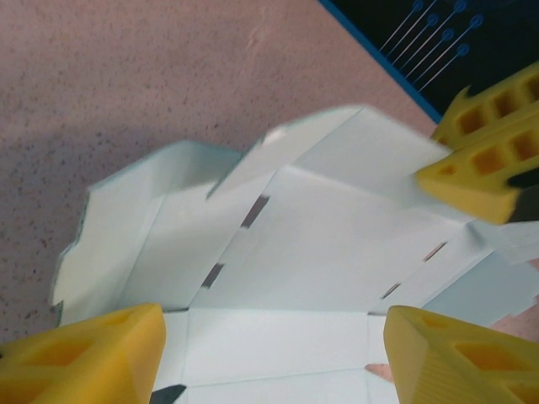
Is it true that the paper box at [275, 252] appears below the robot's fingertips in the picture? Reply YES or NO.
NO

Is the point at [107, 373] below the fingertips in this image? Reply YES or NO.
YES

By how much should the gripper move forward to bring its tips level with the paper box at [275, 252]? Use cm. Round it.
about 7 cm

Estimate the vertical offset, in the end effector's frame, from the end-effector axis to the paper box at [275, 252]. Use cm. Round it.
down by 3 cm

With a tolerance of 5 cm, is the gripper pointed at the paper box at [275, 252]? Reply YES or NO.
YES

